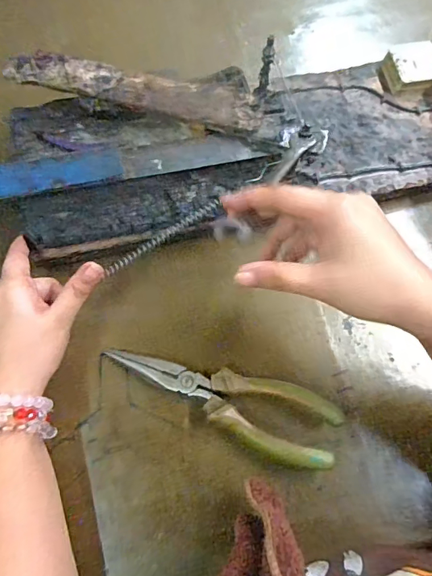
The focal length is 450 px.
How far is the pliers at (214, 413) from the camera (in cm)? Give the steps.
Edge pixels: (101, 355), (333, 455)
True size across the view ~ 20.5 cm
Size in pixels = sqrt((333 - 101)**2 + (455 - 355)**2) = 253 px
Depth = focal length * true size / size in pixels = 450 * 20.5 / 253 = 36.5 cm
